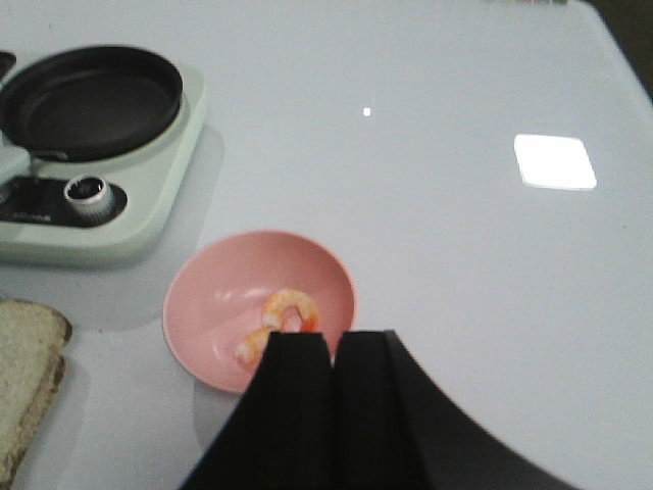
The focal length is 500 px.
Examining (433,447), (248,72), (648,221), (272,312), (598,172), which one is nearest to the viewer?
(433,447)

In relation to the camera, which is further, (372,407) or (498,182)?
(498,182)

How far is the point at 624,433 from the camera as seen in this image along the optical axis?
14.16 inches

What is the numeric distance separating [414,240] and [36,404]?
322mm

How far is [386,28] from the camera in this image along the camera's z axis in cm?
71.9

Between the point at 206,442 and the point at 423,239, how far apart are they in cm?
25.3

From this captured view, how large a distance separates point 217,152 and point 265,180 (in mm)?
67

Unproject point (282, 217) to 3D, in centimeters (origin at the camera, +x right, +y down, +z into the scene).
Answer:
(-4.0, -1.5, 48.1)

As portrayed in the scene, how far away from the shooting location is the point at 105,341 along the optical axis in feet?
1.298

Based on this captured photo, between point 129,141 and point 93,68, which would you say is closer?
point 129,141

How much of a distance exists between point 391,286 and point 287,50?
387 mm

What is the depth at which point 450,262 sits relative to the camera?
45.2cm

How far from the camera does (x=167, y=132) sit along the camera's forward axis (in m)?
0.464

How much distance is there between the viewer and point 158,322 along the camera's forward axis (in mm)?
408

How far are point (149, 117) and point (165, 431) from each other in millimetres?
288

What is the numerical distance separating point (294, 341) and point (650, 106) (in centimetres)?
66.7

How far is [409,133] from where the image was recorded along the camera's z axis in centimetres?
56.6

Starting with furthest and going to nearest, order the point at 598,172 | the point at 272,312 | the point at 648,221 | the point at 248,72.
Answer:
1. the point at 248,72
2. the point at 598,172
3. the point at 648,221
4. the point at 272,312

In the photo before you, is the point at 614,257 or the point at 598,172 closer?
the point at 614,257

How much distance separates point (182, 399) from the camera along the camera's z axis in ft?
1.209

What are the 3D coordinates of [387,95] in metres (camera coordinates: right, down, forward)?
(0.077, -0.167, 0.611)

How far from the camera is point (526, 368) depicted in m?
0.390

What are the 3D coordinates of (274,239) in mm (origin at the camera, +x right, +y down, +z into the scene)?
(-38, 5, 395)
